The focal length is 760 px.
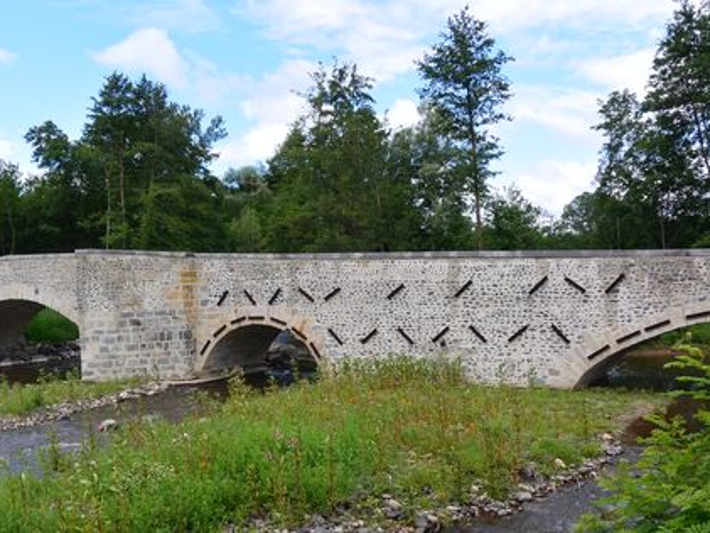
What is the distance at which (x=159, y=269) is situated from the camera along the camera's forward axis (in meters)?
24.1

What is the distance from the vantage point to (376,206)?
3420cm

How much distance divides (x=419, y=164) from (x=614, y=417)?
78.4 ft

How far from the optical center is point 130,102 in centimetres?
4170

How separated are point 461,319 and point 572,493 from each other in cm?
890

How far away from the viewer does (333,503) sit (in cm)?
959

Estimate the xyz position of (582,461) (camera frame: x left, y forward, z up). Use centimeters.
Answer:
(-369, 1250, -316)

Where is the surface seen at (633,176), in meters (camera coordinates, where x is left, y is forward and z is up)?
(-13.18, 36.60, 4.28)

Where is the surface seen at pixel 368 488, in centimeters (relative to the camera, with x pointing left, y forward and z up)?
(-18, 1041, -302)

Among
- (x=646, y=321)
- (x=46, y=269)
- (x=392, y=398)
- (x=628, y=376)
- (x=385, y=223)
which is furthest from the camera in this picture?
(x=385, y=223)

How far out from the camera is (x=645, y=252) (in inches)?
702

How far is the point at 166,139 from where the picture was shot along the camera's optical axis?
1673 inches

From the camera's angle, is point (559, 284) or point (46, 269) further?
point (46, 269)

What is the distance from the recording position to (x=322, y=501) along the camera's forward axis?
9.54 m

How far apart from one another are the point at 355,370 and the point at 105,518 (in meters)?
11.3

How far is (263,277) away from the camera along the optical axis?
2287 centimetres

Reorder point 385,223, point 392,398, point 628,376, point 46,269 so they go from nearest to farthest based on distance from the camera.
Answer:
point 392,398 → point 628,376 → point 46,269 → point 385,223

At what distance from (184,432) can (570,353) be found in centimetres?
1084

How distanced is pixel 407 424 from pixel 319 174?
76.1ft

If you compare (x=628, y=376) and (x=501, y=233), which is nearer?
(x=628, y=376)

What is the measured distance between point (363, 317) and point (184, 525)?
43.1 feet

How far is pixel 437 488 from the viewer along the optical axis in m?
10.6

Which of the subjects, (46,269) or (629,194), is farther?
(629,194)
